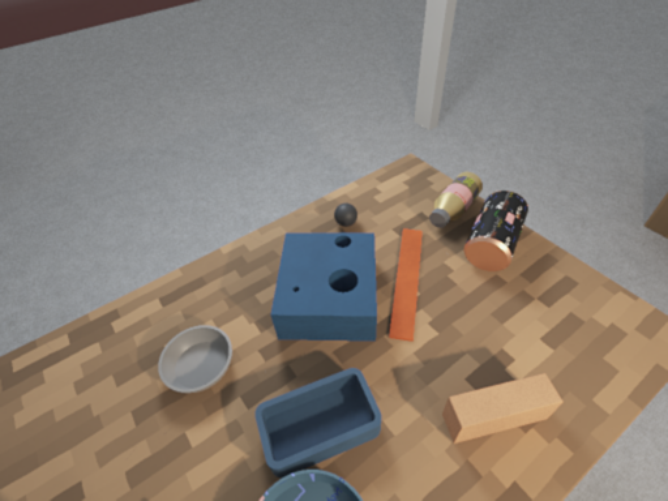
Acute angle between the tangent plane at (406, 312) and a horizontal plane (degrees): 0 deg
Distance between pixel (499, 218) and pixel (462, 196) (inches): 3.4 in
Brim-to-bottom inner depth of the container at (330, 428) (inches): 1.1 in
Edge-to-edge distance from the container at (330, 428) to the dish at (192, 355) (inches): 2.6 in
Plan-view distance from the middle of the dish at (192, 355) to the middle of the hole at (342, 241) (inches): 9.6 in
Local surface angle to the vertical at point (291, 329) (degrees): 0 deg
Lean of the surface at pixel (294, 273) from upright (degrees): 90 deg
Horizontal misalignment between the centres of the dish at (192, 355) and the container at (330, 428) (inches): 6.8 in
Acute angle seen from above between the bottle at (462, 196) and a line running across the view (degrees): 51 deg
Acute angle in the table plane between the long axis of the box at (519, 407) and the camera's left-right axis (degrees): 13 deg
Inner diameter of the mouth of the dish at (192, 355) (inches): 3.3 in
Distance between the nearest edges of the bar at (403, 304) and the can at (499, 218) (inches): 2.6 in
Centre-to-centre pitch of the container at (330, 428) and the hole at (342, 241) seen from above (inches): 9.3 in
